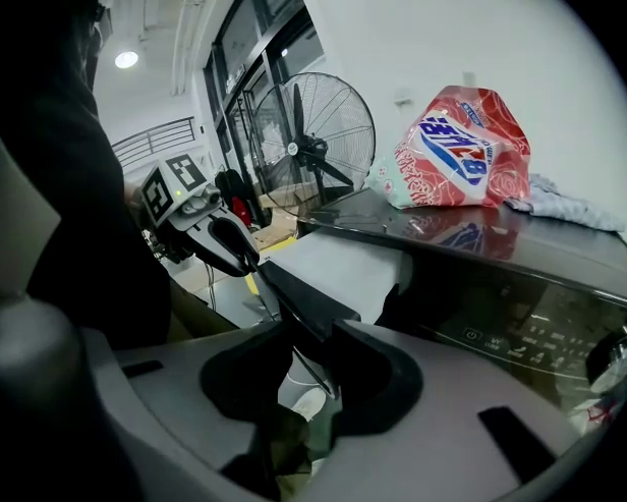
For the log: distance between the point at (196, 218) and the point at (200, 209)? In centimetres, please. Approximately 1.4 centimetres.
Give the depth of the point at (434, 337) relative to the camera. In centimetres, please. Approximately 13.2 centimetres.
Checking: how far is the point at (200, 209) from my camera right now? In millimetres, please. Approximately 184 millimetres.
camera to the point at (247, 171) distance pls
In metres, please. Approximately 2.636 metres.
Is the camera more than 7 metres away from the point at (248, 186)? Nope.
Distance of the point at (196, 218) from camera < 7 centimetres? Nope.
